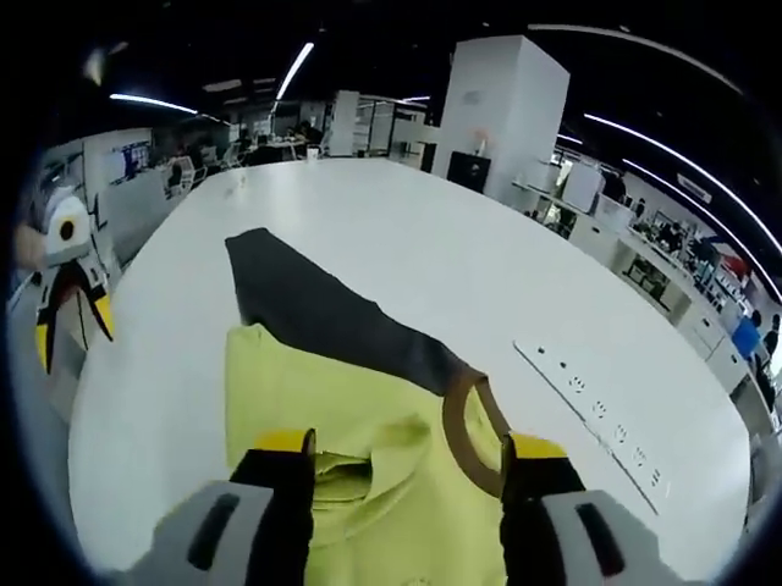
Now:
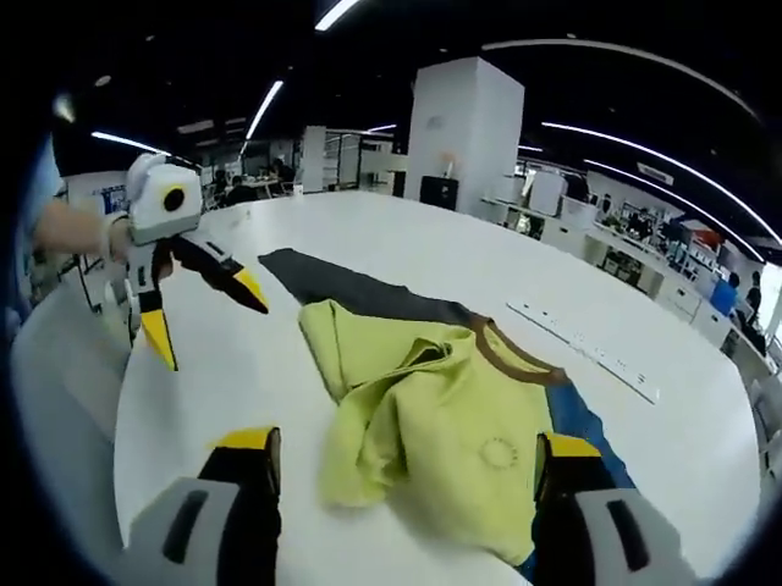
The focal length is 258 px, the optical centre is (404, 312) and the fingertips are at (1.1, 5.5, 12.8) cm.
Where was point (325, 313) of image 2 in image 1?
[251, 343]
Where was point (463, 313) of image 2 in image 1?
[445, 364]
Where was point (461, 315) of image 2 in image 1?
[440, 369]
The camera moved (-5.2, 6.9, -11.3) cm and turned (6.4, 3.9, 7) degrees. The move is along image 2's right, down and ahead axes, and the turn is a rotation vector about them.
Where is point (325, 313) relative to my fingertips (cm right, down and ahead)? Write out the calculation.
Match in image 1: (251, 343)
Lens distortion: too large to triangulate
Depth ~ 30.3 cm
Right of the camera ~ -9.6 cm
Down from the camera ~ 0.1 cm
From the fingertips = (right, down, depth) - fingertips = (-9.6, 0.1, 30.3) - (1.1, 5.5, 12.8) = (-10.7, -5.4, 17.5) cm
If I closed now, would that point be between the fingertips? no
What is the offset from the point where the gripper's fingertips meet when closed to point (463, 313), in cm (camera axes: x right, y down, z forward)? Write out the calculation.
Match in image 1: (445, 364)
Lens distortion: small
Without the rotation = (445, 364) rotated by (-6.4, -3.9, -7) degrees = (436, 390)
Parallax in y = 390 - 313 = 77 px
Pixels from centre = 390 - 312 = 78 px
Depth = (focal length * move down - pixels from centre * move ahead) / parallax = (258 * 6.9 - 78 * (-11.3)) / 77 = (1780.2 - (-881.4)) / 77 = 2661.6 / 77 = 34.6 cm
Right of the camera ~ 8.1 cm
Down from the camera ~ 0.1 cm
From the fingertips = (right, down, depth) - fingertips = (8.1, 0.1, 34.6) - (1.1, 5.5, 12.8) = (7.0, -5.4, 21.8) cm
If I closed now, would that point be between the fingertips? no
